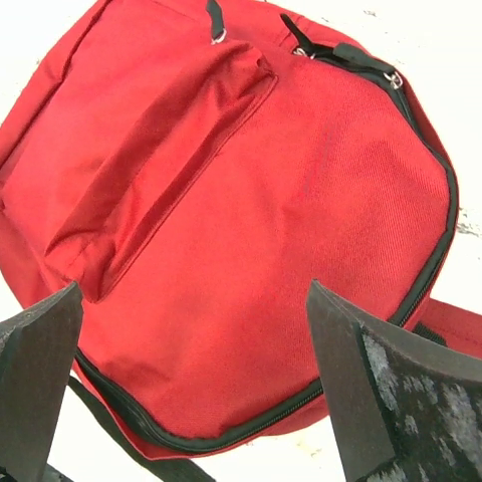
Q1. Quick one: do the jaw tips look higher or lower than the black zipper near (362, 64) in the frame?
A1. lower

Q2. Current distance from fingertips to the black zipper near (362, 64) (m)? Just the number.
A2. 0.218

